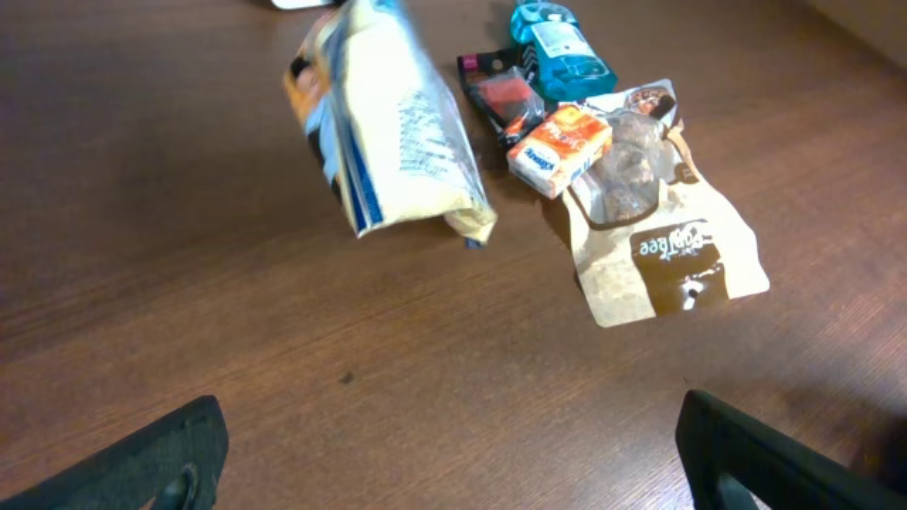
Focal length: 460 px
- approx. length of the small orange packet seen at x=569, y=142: 8 centimetres
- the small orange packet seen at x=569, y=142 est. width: 5 centimetres
